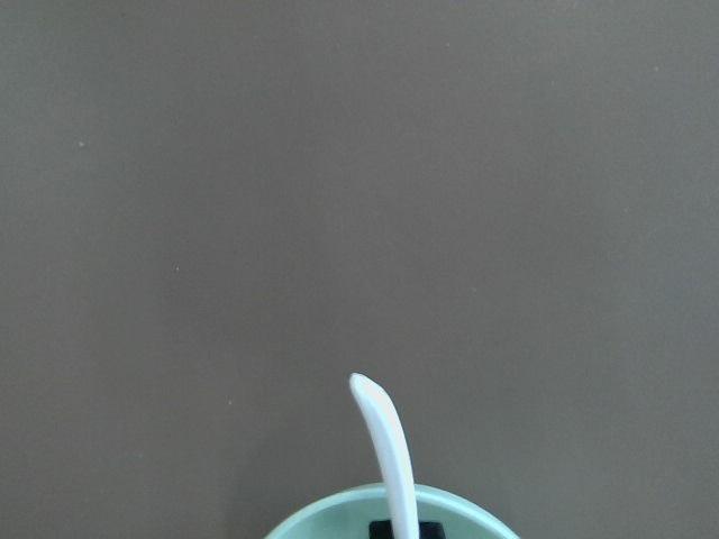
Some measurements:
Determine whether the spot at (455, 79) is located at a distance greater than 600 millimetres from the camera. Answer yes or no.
No
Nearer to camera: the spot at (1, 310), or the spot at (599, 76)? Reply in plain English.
The spot at (599, 76) is closer.
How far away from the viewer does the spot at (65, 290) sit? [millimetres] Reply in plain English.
290 millimetres or so.
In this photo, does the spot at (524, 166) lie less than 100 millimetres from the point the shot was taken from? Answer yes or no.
No
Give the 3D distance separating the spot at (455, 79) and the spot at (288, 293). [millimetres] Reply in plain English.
~133 millimetres
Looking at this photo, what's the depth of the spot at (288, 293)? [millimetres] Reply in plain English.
Roughly 261 millimetres from the viewpoint.
